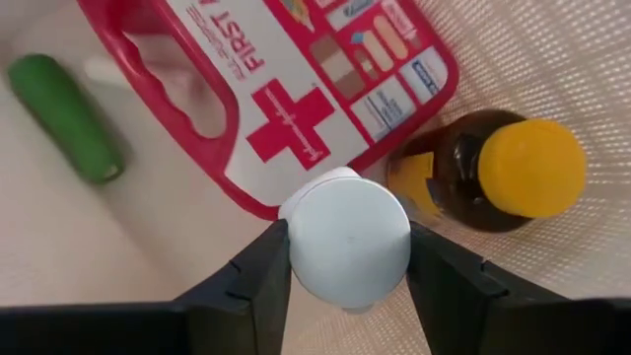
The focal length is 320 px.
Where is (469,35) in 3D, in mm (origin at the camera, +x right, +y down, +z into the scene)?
(88, -83, 184)

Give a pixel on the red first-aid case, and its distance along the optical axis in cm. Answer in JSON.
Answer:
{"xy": [296, 89], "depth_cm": 18.2}

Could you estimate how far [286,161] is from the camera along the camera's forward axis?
182 mm

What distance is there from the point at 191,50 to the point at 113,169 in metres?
0.120

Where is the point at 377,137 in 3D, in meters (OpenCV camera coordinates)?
(0.034, -0.024, 0.186)

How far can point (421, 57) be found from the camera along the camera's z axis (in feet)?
0.621

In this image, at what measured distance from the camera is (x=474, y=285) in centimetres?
6.3

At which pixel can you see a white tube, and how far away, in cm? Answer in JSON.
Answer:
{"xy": [348, 240], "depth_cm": 9.7}

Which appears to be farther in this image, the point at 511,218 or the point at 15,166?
the point at 15,166

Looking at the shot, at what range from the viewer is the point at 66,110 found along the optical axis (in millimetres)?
226

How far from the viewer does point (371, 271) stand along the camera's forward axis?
0.096 meters

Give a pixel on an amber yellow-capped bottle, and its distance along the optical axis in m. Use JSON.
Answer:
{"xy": [513, 173], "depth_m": 0.146}

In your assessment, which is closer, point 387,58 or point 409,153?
point 387,58

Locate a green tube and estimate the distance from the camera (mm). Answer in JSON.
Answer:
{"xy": [64, 118], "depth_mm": 225}

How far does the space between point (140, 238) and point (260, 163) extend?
0.489 feet

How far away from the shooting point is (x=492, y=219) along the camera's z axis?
0.550 ft

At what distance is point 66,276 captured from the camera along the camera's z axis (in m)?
0.259

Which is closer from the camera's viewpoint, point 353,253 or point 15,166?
point 353,253

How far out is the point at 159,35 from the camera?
0.655 ft

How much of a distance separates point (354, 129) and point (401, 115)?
0.030m

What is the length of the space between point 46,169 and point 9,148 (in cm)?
3.3
